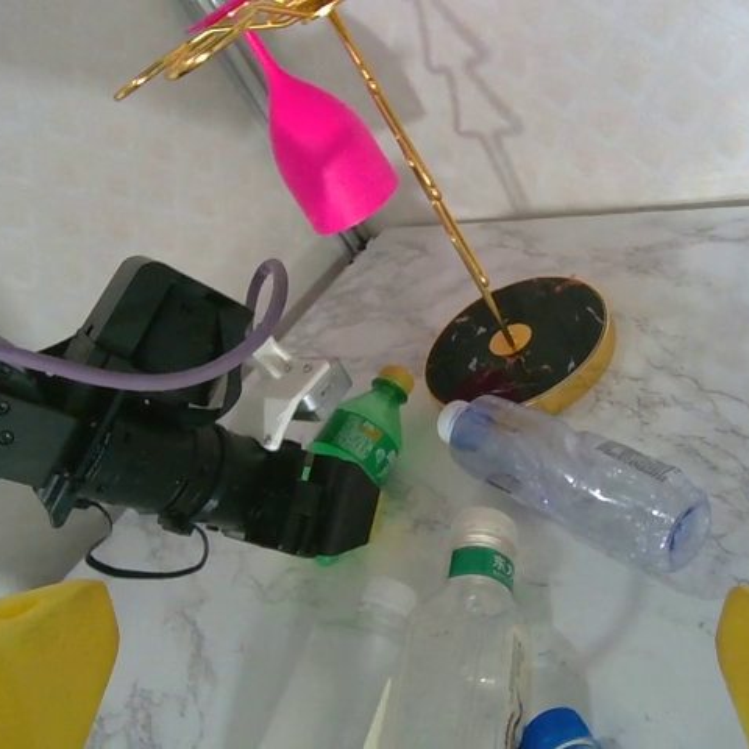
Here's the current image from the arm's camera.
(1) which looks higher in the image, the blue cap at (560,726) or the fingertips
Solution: the fingertips
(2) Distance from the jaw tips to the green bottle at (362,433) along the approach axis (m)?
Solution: 0.293
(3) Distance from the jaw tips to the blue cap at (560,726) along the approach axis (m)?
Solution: 0.107
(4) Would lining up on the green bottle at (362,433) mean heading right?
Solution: nope
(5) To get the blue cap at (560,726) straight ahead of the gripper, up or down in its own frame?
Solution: down
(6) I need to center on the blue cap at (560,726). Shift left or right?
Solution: right
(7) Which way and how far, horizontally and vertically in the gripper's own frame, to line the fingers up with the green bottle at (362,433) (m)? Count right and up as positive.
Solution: (-0.038, -0.135)
